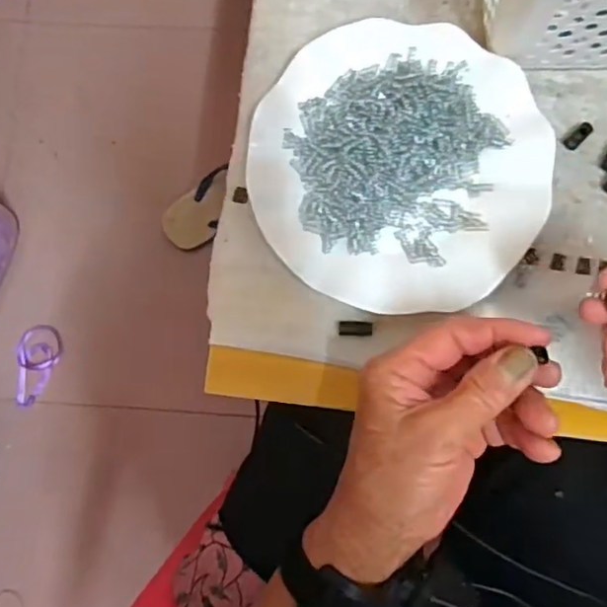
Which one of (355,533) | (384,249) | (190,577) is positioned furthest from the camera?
(190,577)

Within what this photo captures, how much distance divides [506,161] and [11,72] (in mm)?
843

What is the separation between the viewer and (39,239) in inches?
36.08

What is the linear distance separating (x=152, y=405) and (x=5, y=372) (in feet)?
0.728

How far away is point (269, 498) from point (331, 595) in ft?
0.422

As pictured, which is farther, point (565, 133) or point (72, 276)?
point (72, 276)

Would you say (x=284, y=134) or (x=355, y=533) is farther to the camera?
(x=284, y=134)

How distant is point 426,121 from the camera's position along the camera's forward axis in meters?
0.384

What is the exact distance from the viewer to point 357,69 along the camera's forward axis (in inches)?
15.49

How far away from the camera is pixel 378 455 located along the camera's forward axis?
28.4 centimetres

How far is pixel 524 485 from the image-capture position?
43.6 cm

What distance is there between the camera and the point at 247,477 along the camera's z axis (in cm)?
45.4

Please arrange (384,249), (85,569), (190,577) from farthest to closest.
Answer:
(85,569), (190,577), (384,249)

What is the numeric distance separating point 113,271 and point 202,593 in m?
0.591

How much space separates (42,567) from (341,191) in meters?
0.748

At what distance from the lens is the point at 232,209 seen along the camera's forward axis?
401 millimetres

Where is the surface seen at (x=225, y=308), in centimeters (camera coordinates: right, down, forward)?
(-5.1, 0.3, 39.4)

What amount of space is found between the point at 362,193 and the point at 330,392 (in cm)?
12.7

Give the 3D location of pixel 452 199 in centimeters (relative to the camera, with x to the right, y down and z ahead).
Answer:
(9.5, -6.6, 38.8)

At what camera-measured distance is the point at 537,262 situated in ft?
1.264

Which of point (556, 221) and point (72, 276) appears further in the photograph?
point (72, 276)

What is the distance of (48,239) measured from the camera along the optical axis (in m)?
0.918

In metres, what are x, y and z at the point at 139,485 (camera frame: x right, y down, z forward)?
(-0.241, 0.267, 0.890)
